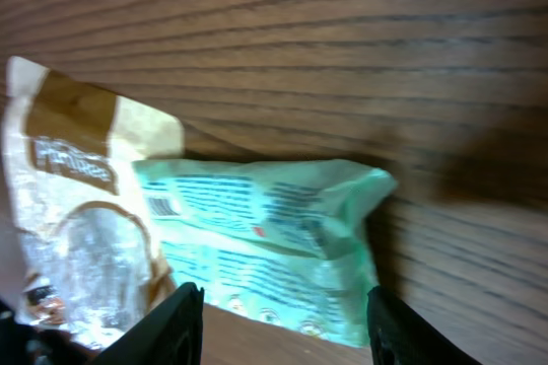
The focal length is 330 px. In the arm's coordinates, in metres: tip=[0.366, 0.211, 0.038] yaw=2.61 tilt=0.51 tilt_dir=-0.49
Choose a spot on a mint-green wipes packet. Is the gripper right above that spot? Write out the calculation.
Mint-green wipes packet: pixel (259, 222)
Where the gripper would land: (327, 255)
Error right in the picture ~ -0.029 m
Error up in the picture ~ 0.004 m
Picture right, in the arm's axes = (cos(yaw), sin(yaw)) = (cos(2.61), sin(2.61)) = (-0.862, 0.507)
Picture up, in the arm's axes = (-sin(yaw), cos(yaw)) = (-0.507, -0.862)
Move = error right * picture right + error up * picture up = -0.029 * (-0.862, 0.507) + 0.004 * (-0.507, -0.862) = (0.023, -0.018) m
Goal = tip + move = (0.366, 0.211) + (0.023, -0.018) = (0.389, 0.193) m
Distance to move = sqrt(0.023**2 + (-0.018)**2) = 0.029 m
Lined up (within 0.02 m)? 0.029 >= 0.02, so no
